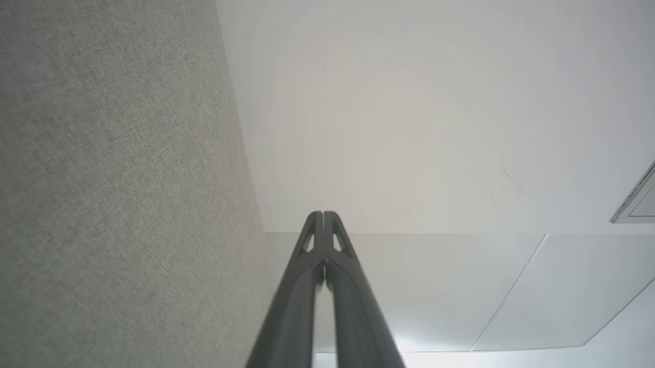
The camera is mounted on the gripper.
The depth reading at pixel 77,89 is 5.0 inches.
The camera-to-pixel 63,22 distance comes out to 4.6 inches.
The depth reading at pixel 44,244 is 4.4 inches.
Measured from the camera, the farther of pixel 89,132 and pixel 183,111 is pixel 183,111.
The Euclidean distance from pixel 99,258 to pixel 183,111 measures 5.3 inches.
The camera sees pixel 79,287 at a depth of 5.1 inches.
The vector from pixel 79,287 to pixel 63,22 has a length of 5.5 inches.
